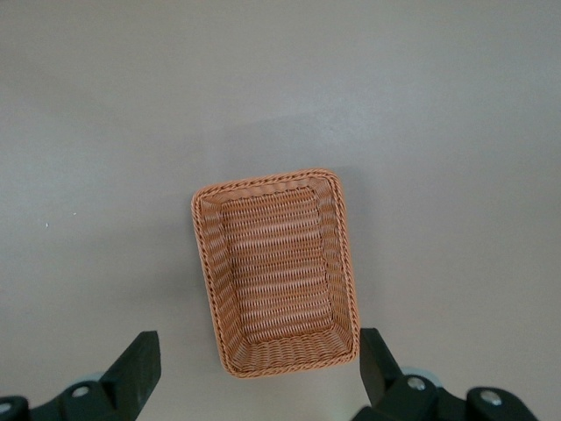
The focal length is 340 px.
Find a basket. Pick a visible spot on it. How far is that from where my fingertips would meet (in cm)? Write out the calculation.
Where the fingertips would meet: pixel (260, 335), depth: about 16.4 cm
Basket: pixel (272, 232), depth: about 60.3 cm
Forward = object depth - fingertip depth = 60.3 - 16.4 = 43.9 cm
Right of the fingertips: about -0.8 cm
Down from the fingertips: about -2.3 cm
Distance = sqrt(forward^2 + right^2 + down^2) = sqrt(43.9^2 + (-0.8)^2 + (-2.3)^2) = 44.0 cm
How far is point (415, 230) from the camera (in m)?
0.603
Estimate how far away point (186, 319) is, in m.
0.624
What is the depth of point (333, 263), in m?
0.588
